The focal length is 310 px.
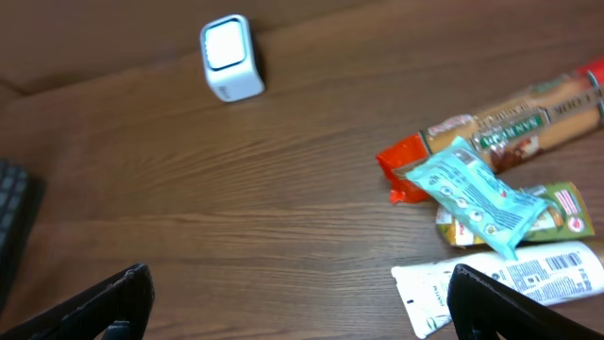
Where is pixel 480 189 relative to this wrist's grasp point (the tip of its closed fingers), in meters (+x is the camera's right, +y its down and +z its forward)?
(0.190, -0.013, 0.224)

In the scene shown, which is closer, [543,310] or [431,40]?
[543,310]

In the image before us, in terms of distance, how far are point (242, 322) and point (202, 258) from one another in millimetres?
117

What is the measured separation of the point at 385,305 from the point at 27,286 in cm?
66.3

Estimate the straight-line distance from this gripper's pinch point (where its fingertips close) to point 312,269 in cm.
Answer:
33.0

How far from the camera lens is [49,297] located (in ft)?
1.809

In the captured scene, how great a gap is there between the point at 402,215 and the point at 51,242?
66.8 cm

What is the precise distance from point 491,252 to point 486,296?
300 millimetres

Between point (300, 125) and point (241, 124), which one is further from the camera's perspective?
point (241, 124)

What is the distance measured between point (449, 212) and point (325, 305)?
0.189 m

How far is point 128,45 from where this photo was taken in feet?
2.273

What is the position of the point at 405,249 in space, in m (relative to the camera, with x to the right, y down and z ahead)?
(0.132, 0.101, 0.379)

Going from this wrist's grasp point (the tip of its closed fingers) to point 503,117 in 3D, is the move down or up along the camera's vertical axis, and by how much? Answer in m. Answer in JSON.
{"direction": "up", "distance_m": 0.093}

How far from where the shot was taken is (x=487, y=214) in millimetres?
301

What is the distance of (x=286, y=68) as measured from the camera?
0.562 m

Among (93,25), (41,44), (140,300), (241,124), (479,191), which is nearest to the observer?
(140,300)

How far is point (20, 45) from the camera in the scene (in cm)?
72.2

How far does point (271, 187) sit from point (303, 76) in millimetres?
209

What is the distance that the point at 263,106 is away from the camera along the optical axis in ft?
1.792

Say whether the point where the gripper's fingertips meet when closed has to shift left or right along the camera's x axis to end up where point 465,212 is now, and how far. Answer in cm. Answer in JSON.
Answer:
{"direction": "right", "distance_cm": 16.9}

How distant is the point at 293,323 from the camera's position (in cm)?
39.2

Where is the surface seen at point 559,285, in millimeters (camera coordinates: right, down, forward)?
(241, 108, 281)

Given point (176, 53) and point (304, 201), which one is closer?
point (304, 201)

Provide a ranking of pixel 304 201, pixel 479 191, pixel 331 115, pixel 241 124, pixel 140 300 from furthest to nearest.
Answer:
pixel 241 124, pixel 331 115, pixel 304 201, pixel 479 191, pixel 140 300

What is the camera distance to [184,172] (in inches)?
21.73

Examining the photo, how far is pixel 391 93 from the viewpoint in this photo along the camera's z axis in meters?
0.468

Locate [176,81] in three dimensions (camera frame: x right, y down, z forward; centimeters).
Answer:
(-26.6, -18.8, 65.9)
